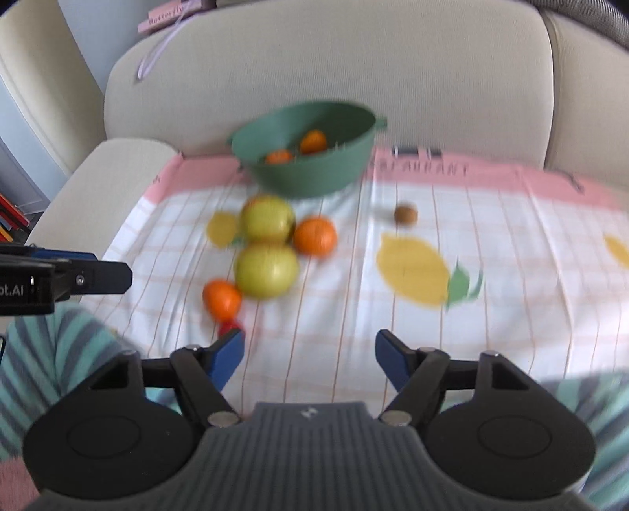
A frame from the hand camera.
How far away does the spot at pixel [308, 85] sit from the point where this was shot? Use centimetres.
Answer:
42.2 centimetres
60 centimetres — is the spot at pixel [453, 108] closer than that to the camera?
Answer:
yep
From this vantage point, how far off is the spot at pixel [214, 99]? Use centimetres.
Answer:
46.9 centimetres
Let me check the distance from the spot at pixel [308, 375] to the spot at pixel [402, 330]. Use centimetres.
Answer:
10.2 centimetres
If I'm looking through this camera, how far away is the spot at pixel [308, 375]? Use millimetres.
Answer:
272 millimetres
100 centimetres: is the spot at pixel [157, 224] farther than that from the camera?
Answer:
nope
